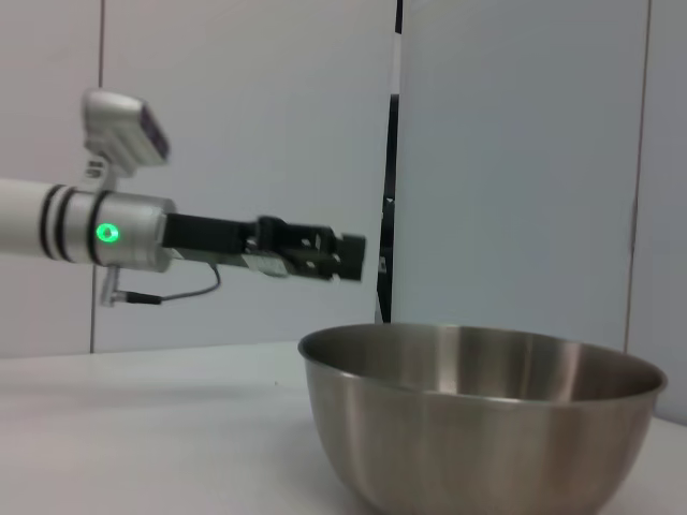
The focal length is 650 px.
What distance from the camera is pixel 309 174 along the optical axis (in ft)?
2.962

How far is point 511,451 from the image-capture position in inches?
11.80

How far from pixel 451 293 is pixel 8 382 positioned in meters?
0.544

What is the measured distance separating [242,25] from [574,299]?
52.4 cm

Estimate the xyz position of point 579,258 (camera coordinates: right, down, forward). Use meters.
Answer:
(0.251, -0.001, 0.718)

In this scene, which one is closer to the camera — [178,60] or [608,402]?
[608,402]

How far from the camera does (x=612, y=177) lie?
0.682 m

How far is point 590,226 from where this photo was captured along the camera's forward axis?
705 mm

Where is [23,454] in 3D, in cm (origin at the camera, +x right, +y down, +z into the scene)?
(-22.0, 13.1, 44.0)

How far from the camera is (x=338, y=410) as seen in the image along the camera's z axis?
0.339 meters

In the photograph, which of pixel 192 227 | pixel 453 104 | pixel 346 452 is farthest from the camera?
pixel 453 104

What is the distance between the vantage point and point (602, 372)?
1.360 ft

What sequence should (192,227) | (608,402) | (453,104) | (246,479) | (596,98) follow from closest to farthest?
(608,402), (246,479), (192,227), (596,98), (453,104)

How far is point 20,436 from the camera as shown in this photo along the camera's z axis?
476 millimetres

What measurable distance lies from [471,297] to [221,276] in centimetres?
33.1

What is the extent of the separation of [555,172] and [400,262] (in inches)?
12.38

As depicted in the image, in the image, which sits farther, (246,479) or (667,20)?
(667,20)

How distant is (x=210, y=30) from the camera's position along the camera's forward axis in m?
0.804

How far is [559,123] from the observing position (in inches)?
29.05

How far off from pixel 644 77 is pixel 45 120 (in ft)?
2.061

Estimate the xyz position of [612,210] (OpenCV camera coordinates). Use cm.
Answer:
(27.3, -5.0, 68.3)

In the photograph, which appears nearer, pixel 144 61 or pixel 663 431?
pixel 663 431

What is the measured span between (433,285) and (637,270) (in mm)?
321
